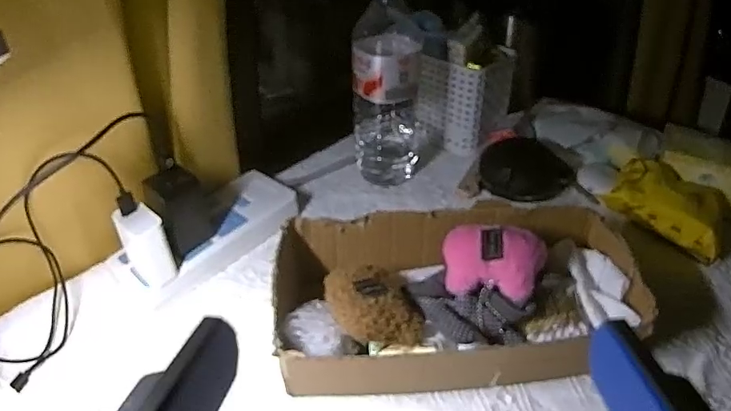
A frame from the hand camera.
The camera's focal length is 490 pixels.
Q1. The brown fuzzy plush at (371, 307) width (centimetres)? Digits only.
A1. 6

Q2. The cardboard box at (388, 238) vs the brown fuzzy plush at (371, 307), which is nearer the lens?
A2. brown fuzzy plush

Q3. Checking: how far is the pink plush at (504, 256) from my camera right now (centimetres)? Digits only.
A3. 34

